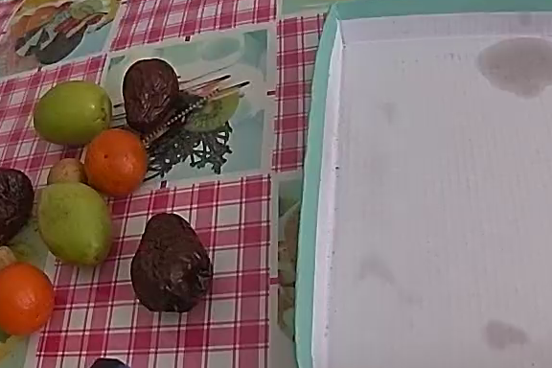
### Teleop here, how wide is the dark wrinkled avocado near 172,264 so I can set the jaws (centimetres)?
about 3.5 centimetres

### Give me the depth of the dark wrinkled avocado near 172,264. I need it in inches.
about 9.5 inches

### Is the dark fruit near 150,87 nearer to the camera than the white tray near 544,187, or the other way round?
the white tray

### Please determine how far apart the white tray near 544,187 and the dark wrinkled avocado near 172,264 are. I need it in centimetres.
about 17.6 centimetres

